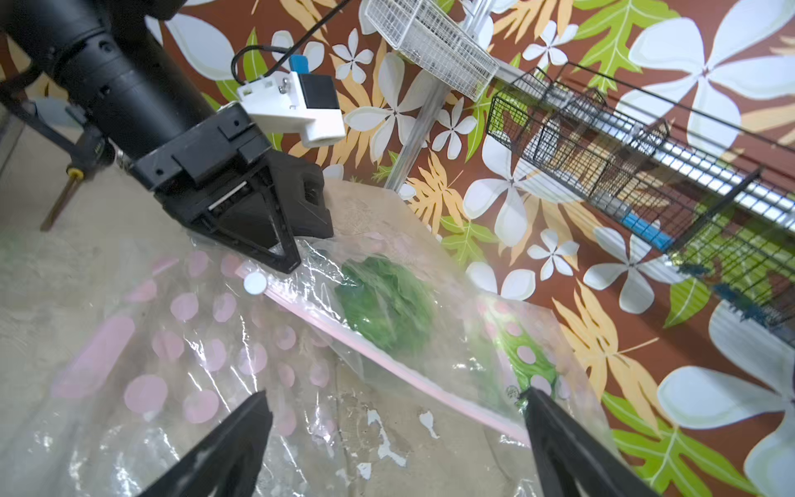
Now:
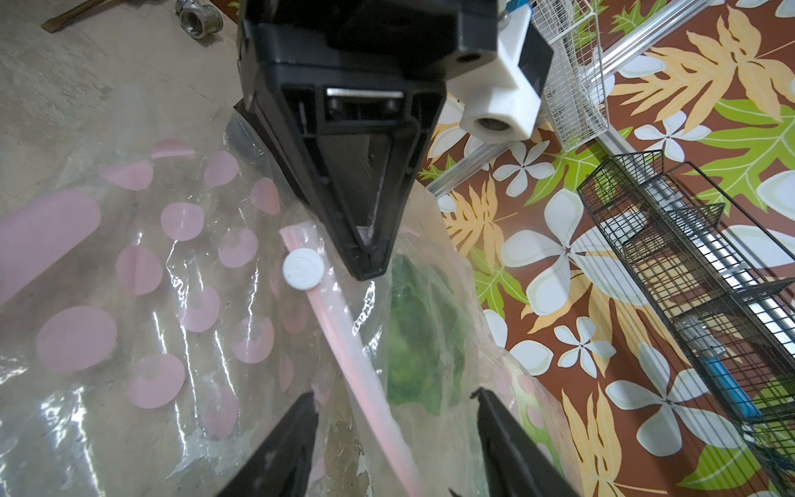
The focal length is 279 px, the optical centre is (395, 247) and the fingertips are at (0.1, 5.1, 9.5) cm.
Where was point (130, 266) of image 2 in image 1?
[161, 345]
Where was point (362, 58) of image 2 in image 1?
[214, 183]
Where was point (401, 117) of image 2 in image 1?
[253, 189]
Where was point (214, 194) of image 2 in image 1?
[199, 280]
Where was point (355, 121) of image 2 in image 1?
[234, 204]
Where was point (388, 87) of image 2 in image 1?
[236, 184]
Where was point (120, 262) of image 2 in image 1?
[154, 345]
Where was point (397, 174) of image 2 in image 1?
[273, 212]
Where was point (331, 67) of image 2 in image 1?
[204, 197]
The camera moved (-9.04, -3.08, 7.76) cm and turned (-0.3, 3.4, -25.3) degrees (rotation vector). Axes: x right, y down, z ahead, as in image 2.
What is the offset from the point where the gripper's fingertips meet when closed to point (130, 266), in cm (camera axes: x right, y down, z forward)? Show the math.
In image 1: (161, 345)
Lens distortion: small, but non-square pixels can throw off triangulation
Depth ≈ 17.8 cm
Right of the camera = (x - centre x) * depth / focal length = (130 - 395) * 17.8 / 279 = -16.9 cm
Down from the camera = (y - centre y) * depth / focal length = (266 - 247) * 17.8 / 279 = 1.2 cm
Offset = (right, down, depth) - fingertips = (-16.9, 1.2, 17.8) - (0.1, 5.1, 9.5) = (-17.0, -3.9, 8.3) cm
Between the fingers? no
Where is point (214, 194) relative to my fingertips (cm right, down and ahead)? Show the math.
In image 1: (199, 280)
Lens distortion: small
Corrected for the turn = (199, 280) rotated by (0.3, -3.4, 25.3) degrees = (179, 185)
Parallax in x = 179 - 214 = -35 px
Pixels from centre = 179 - 395 = -216 px
Depth = (focal length * move right - pixels from centre * move ahead) / parallax = (279 * (-9.04) - (-216) * 7.76) / (-35) = (-2522.16 - (-1676.16)) / (-35) = -846 / (-35) = 24.2 cm
Right of the camera ≈ -15.7 cm
Down from the camera ≈ -4.3 cm
Offset = (right, down, depth) - fingertips = (-15.7, -4.3, 24.2) - (0.1, 5.1, 9.5) = (-15.8, -9.4, 14.7) cm
Between the fingers? no
